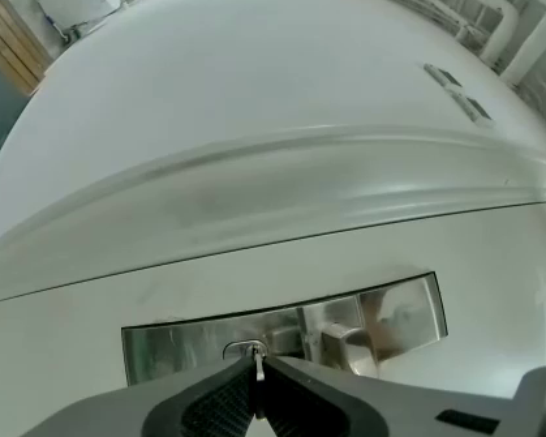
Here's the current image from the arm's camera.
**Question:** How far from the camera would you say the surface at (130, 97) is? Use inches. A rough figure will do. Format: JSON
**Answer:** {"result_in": 12}

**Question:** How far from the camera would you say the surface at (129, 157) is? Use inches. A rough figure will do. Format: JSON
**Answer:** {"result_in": 9}

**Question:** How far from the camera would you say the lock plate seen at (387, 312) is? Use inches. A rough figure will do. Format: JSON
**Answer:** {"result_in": 6}

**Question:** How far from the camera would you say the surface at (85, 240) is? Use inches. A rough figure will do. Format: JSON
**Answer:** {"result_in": 7}

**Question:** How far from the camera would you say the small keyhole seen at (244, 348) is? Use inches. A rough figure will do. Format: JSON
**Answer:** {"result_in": 6}

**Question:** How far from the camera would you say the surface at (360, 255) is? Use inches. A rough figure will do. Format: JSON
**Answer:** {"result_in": 7}

